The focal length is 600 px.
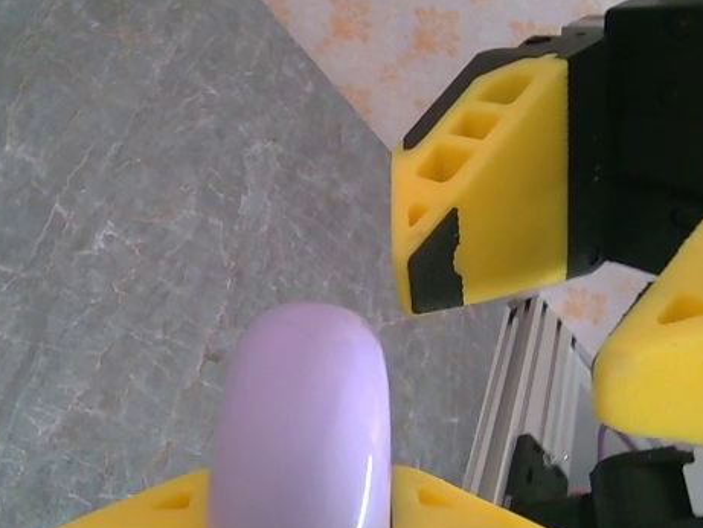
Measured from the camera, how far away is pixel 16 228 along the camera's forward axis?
12.49 inches

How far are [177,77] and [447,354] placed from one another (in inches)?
13.26

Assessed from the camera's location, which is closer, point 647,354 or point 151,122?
point 647,354

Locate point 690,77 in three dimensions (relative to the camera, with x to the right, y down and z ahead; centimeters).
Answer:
(7.4, -4.1, 13.9)

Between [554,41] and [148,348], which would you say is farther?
[148,348]

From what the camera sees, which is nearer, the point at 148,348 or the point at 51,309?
the point at 51,309

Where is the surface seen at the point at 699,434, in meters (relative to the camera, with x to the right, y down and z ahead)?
(0.050, 0.025, 0.092)

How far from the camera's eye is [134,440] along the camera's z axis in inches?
12.34

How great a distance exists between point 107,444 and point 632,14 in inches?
11.45

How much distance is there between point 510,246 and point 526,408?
0.517 metres

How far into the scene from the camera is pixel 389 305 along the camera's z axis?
53.0 cm

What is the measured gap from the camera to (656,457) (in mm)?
438

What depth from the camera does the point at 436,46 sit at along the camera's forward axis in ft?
2.093

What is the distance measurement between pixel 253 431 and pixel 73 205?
1.099ft

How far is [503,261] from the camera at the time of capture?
0.142 meters

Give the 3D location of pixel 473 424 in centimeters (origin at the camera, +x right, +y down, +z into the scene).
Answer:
(10.7, 14.3, 54.0)

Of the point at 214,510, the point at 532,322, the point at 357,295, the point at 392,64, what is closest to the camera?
the point at 214,510

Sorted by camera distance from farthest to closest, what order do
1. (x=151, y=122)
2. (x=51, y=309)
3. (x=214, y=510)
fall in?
1. (x=151, y=122)
2. (x=51, y=309)
3. (x=214, y=510)

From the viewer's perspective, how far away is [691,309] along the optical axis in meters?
0.089

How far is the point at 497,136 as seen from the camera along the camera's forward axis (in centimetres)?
13.1

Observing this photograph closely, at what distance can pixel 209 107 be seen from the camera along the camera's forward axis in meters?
0.480

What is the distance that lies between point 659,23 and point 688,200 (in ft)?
0.138

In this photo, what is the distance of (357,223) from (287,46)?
0.665 feet
